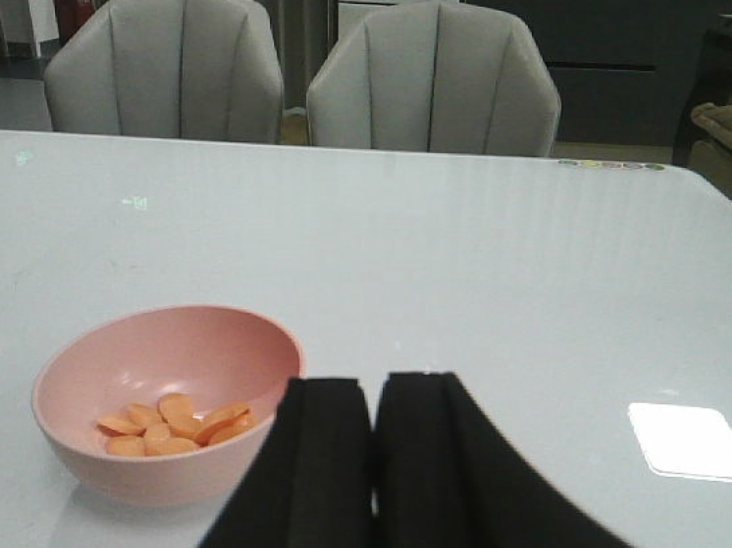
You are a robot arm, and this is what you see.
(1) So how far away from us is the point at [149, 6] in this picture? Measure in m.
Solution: 1.332 m.
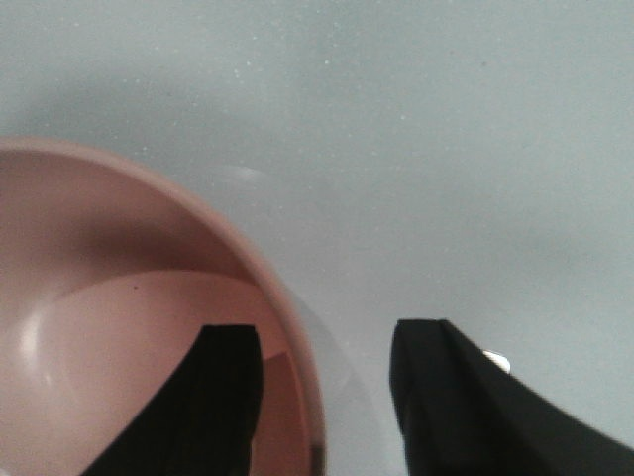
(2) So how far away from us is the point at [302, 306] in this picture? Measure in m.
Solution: 0.162 m.
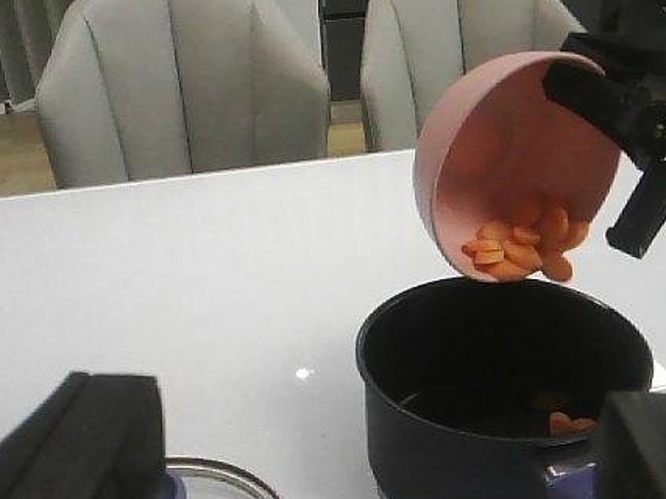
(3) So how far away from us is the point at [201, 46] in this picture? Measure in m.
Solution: 1.369 m.
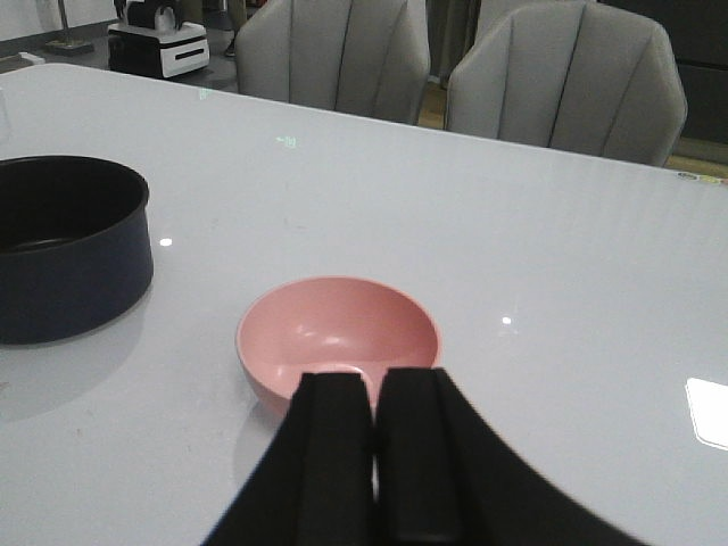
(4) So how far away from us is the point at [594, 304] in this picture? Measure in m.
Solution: 0.518 m.
